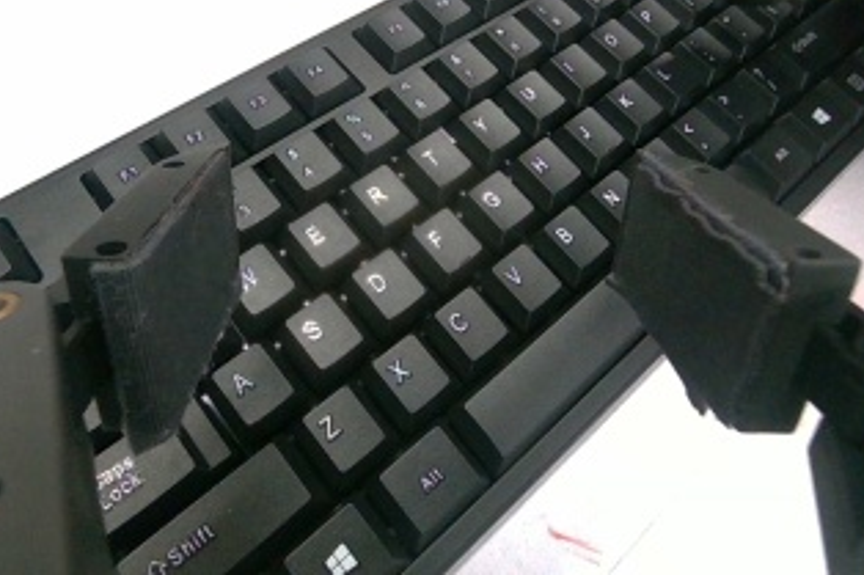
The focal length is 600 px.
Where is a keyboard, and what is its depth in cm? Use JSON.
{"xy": [433, 348], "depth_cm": 13.9}
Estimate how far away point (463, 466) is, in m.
0.127
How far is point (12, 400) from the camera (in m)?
0.059
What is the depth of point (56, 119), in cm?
17.1
